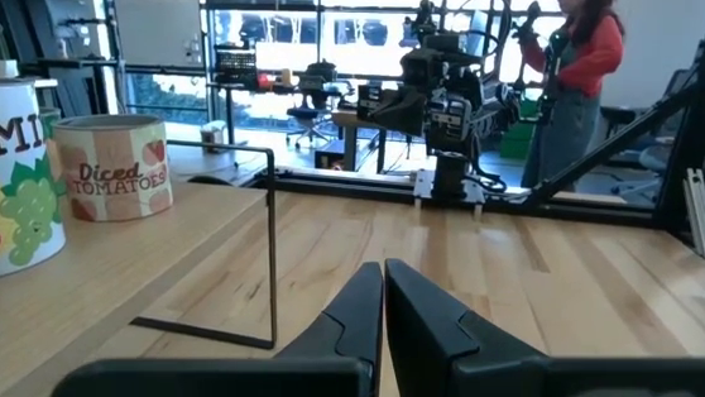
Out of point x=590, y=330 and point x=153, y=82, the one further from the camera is point x=153, y=82.
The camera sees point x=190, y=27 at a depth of 4.00m.
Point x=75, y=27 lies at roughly 3.73m from the camera.
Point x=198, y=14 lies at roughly 3.96m from the camera.
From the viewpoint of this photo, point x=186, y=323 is 0.39m away.
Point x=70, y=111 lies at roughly 3.65m from the camera.
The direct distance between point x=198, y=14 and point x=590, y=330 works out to 4.39m.
